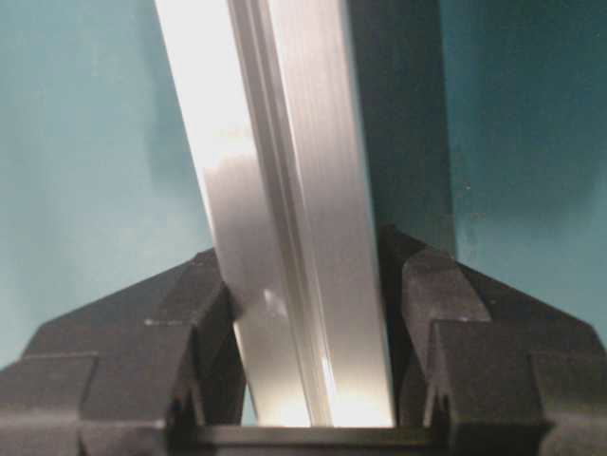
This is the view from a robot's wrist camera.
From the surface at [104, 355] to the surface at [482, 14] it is 0.11 meters.
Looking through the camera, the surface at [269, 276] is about 0.12 meters away.
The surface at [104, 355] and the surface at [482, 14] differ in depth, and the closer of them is the surface at [104, 355].
